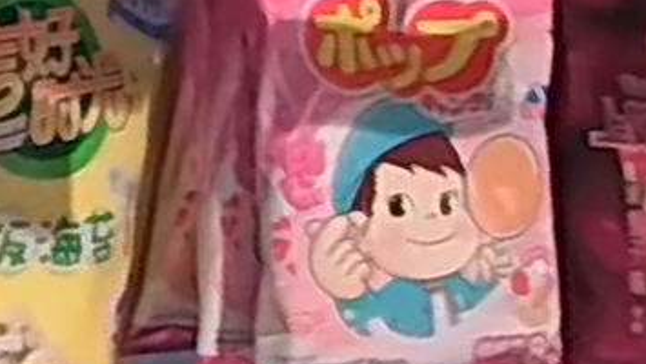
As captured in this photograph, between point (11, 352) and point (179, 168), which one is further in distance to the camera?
point (179, 168)

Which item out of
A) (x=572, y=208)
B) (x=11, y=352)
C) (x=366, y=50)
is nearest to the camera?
(x=11, y=352)

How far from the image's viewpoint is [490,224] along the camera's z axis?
55.7 centimetres

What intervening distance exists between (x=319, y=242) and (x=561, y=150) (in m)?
0.137

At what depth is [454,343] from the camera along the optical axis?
21.41 inches

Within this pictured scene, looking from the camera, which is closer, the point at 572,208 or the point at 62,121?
the point at 62,121

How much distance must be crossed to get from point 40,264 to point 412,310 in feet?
0.487

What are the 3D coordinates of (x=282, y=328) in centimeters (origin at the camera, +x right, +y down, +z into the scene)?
(-1.5, 5.6, 50.7)

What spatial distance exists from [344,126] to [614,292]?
0.158 meters

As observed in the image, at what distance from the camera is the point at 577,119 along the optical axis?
600 millimetres

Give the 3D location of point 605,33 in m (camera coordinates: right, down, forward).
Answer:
(0.128, -0.068, 0.620)

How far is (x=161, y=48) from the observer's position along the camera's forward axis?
1.865 feet

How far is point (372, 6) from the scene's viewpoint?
0.543 meters

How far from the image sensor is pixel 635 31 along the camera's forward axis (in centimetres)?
63.7

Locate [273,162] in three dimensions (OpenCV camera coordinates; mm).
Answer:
(-19, -7, 517)

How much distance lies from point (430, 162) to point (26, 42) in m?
0.171

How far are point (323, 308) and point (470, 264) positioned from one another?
7.2 centimetres

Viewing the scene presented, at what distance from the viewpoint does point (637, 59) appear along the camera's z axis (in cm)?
63.0

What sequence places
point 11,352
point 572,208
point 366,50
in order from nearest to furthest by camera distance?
1. point 11,352
2. point 366,50
3. point 572,208

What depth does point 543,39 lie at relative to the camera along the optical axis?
57.6cm

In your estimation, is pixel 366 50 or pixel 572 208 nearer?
pixel 366 50

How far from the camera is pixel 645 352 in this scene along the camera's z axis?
607 mm

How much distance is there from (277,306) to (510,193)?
0.387 ft
